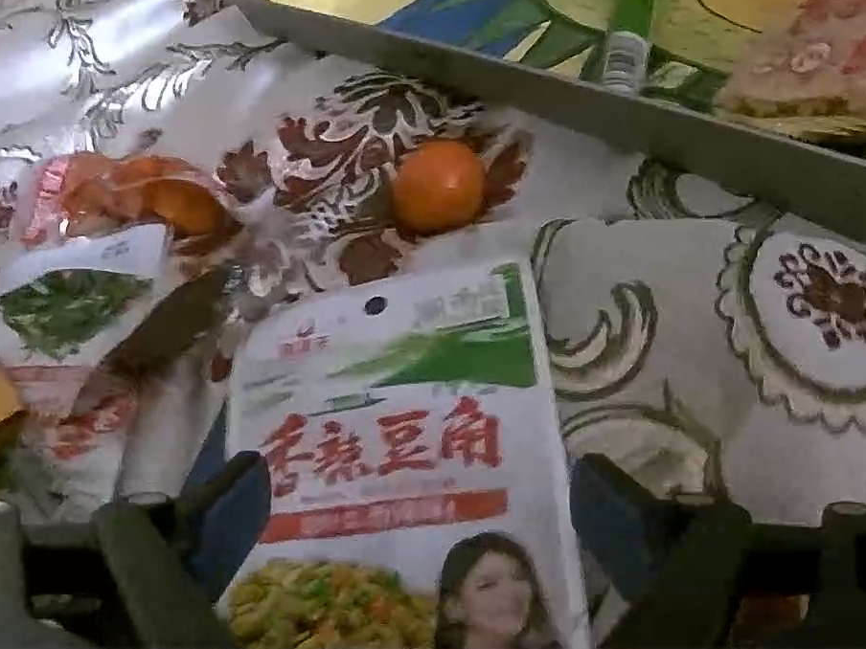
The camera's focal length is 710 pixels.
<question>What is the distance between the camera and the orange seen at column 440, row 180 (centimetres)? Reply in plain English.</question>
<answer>The camera sees the orange seen at column 440, row 180 at a depth of 24.8 cm.</answer>
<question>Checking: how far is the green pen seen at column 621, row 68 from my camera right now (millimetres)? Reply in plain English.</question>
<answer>Looking through the camera, the green pen seen at column 621, row 68 is about 243 mm away.</answer>
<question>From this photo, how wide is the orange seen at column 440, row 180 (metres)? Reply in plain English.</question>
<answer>The real width of the orange seen at column 440, row 180 is roughly 0.033 m.</answer>
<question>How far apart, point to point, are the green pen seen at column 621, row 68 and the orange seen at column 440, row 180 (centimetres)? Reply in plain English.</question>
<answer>The actual distance between the green pen seen at column 621, row 68 and the orange seen at column 440, row 180 is close to 7.9 cm.</answer>
